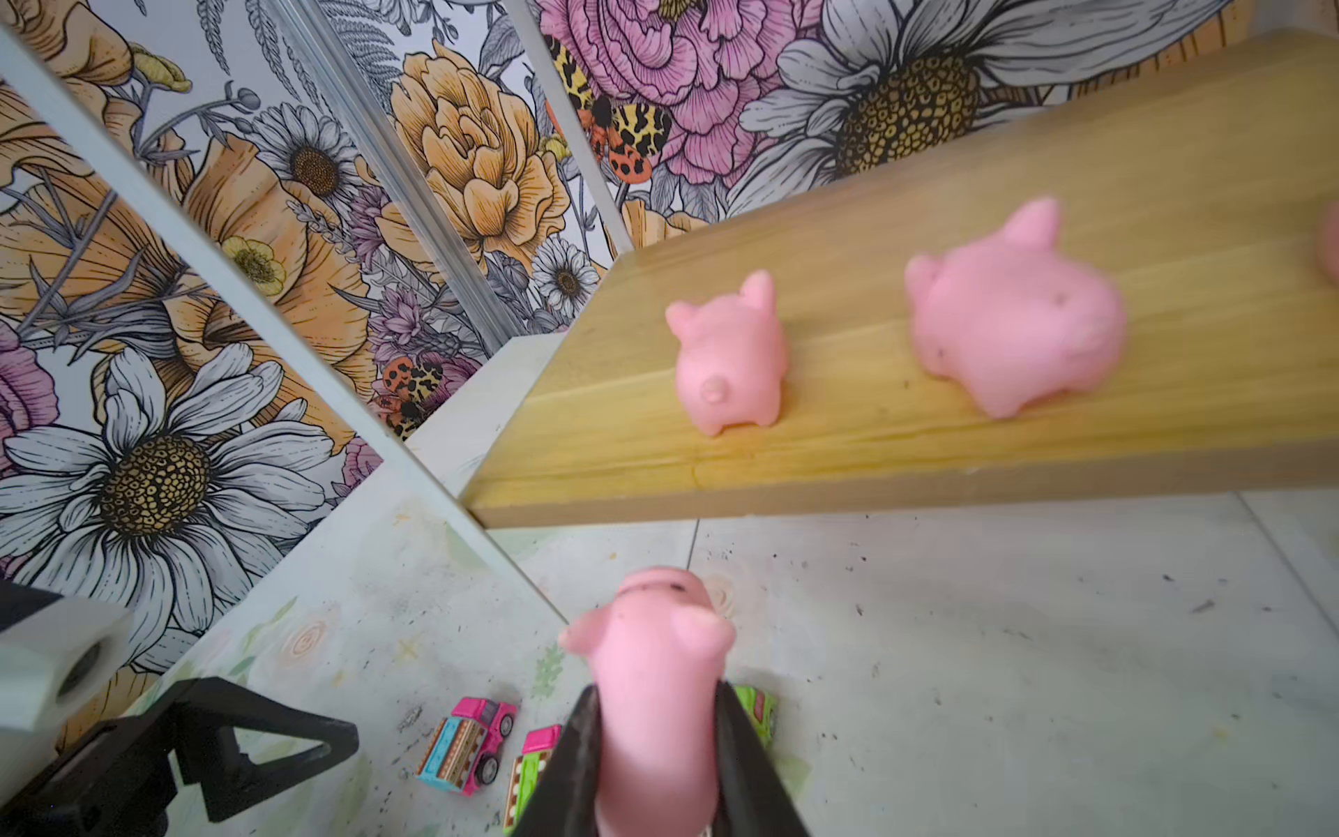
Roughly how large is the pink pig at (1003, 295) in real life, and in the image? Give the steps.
Actual span ~ 3.6 cm
Edge pixels: (978, 240), (1050, 394)
Span in the image = sqrt((1050 - 978)**2 + (394 - 240)**2) = 170 px
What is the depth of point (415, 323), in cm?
71.3
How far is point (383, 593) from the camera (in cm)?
42.9
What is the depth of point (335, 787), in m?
0.30
